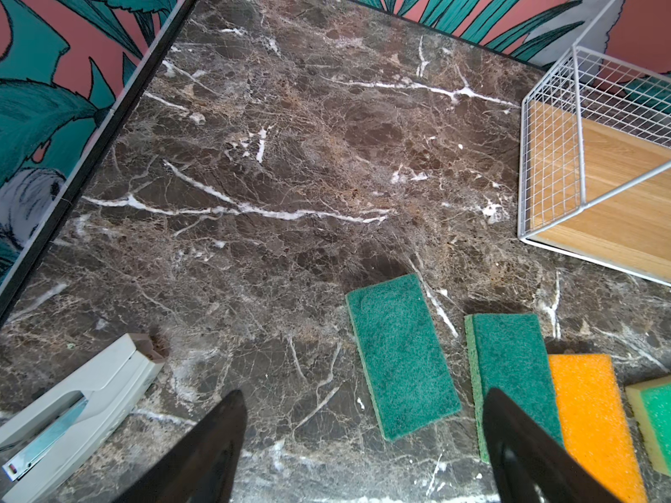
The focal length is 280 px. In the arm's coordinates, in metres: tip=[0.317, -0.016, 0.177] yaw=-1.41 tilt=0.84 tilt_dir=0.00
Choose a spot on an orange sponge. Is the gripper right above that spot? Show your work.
Orange sponge: at (598, 442)
Where the gripper would land: (324, 376)
Gap right in the picture ≈ 0.243 m
Gap up in the picture ≈ -0.055 m
Picture right, in the arm's axes = (cos(yaw), sin(yaw)) = (cos(-1.41), sin(-1.41)) = (0.160, -0.987)
Picture up, in the arm's axes = (-sin(yaw), cos(yaw)) = (0.987, 0.160)
Move = gap right × picture right + gap up × picture up = 0.243 × (0.160, -0.987) + (-0.055) × (0.987, 0.160) = (-0.015, -0.249) m
Target = tip + move = (0.317, -0.016) + (-0.015, -0.249) = (0.302, -0.265) m
Distance to move = √((-0.015)² + (-0.249)²) = 0.249 m
Lined up (within 0.02 m)? 0.249 ≥ 0.02, so no
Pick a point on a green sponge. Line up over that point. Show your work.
Green sponge: at (413, 395)
Where the gripper would land: (324, 376)
Gap right in the picture ≈ 0.075 m
Gap up in the picture ≈ -0.015 m
Picture right, in the arm's axes = (cos(yaw), sin(yaw)) = (cos(-1.41), sin(-1.41)) = (0.160, -0.987)
Picture up, in the arm's axes = (-sin(yaw), cos(yaw)) = (0.987, 0.160)
Move = gap right × picture right + gap up × picture up = 0.075 × (0.160, -0.987) + (-0.015) × (0.987, 0.160) = (-0.003, -0.076) m
Target = tip + move = (0.317, -0.016) + (-0.003, -0.076) = (0.314, -0.092) m
Distance to move = √((-0.003)² + (-0.076)²) = 0.076 m
Lined up before moving (within 0.02 m)? 0.076 ≥ 0.02, so no
